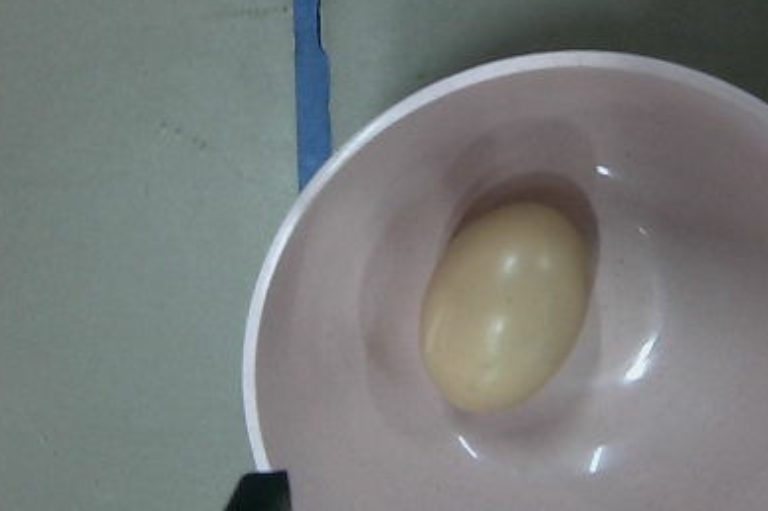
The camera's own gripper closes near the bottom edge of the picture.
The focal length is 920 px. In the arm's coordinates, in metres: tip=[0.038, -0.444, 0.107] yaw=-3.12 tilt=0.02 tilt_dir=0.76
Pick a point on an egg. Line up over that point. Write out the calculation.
Egg: pixel (509, 286)
Spot straight below the gripper: (540, 345)
Error right in the image ≈ -0.008 m
Error up in the image ≈ 0.015 m
Image right, in the arm's axes = (cos(yaw), sin(yaw)) = (cos(-3.12), sin(-3.12)) = (-1.000, -0.022)
Image up, in the arm's axes = (-sin(yaw), cos(yaw)) = (0.022, -1.000)
Move = error right × image right + error up × image up = -0.008 × (-1.000, -0.022) + 0.015 × (0.022, -1.000) = (0.008, -0.015) m
Target = tip + move = (0.038, -0.444) + (0.008, -0.015) = (0.046, -0.459) m
Distance to move = √(0.008² + (-0.015)²) = 0.017 m
Already lined up (within 0.02 m)? 0.017 < 0.02, so yes
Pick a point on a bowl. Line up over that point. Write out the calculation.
Bowl: pixel (650, 498)
Spot straight below the gripper: (540, 345)
Error right in the image ≈ 0.030 m
Error up in the image ≈ -0.047 m
Image right, in the arm's axes = (cos(yaw), sin(yaw)) = (cos(-3.12), sin(-3.12)) = (-1.000, -0.022)
Image up, in the arm's axes = (-sin(yaw), cos(yaw)) = (0.022, -1.000)
Move = error right × image right + error up × image up = 0.030 × (-1.000, -0.022) + (-0.047) × (0.022, -1.000) = (-0.031, 0.046) m
Target = tip + move = (0.038, -0.444) + (-0.031, 0.046) = (0.007, -0.398) m
Distance to move = √((-0.031)² + 0.046²) = 0.055 m
Already lined up (within 0.02 m)? 0.055 ≥ 0.02, so no
